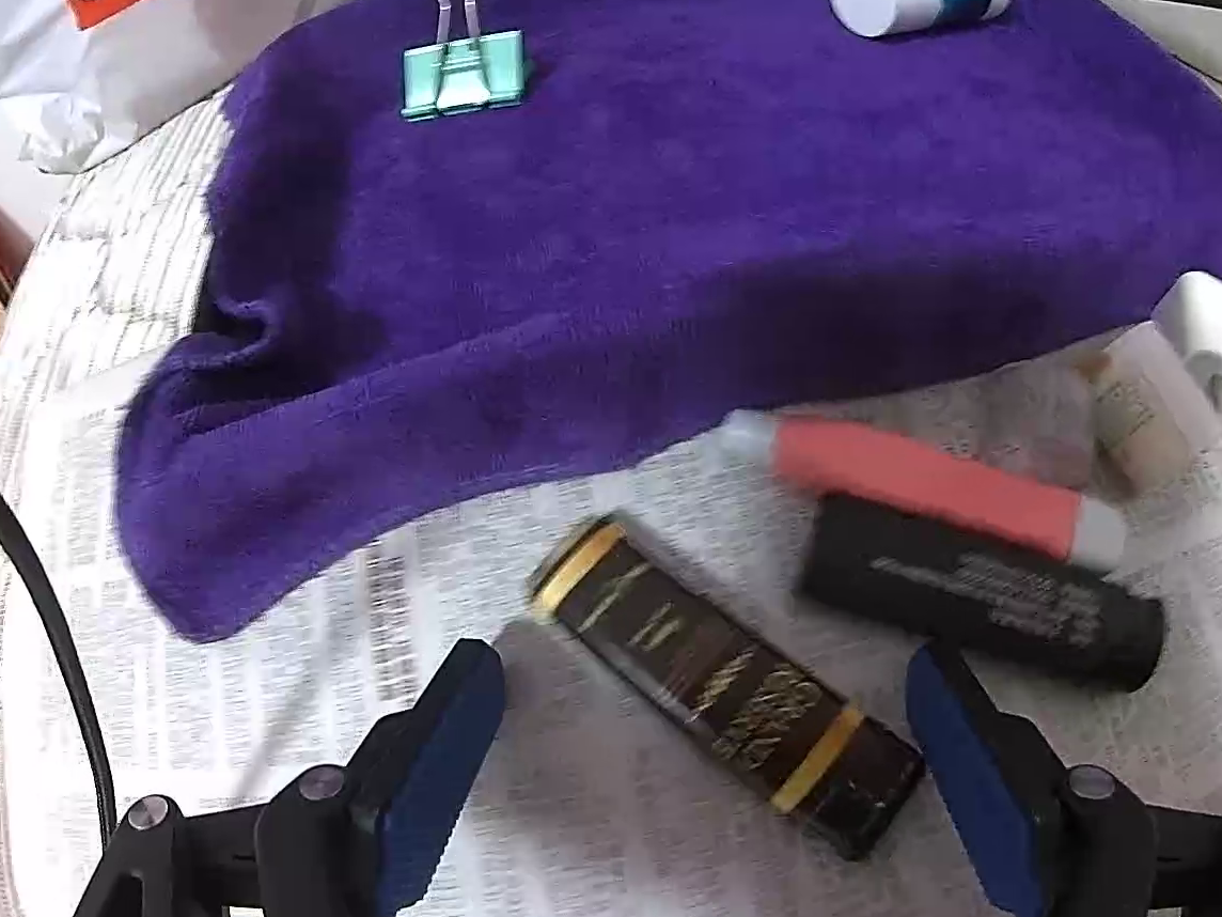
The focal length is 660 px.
Q: In a photo editor, should I drag the black-and-gold tube at [730, 681] left or right to bring it horizontally closer to the teal binder clip?
A: left
Q: If a robot correctly reported which side of the white charger plug the pink tube at [938, 484] is on, what did it report, right or left?
A: left
Q: If the black-and-gold tube at [730, 681] were put where the teal binder clip is and the teal binder clip where the black-and-gold tube at [730, 681] is, would the teal binder clip be moving away from the camera?
A: no
Q: To move the black tube at [981, 591] to the centre of the picture, should it be slid right or left?
A: left
Q: If the pink tube at [938, 484] were mistakenly moved to exactly where the black-and-gold tube at [730, 681] is, would it shift to the right or left?
A: left
Q: Say the black tube at [981, 591] is blown leftward. Does it drift toward the middle or the edge of the image?
A: the middle
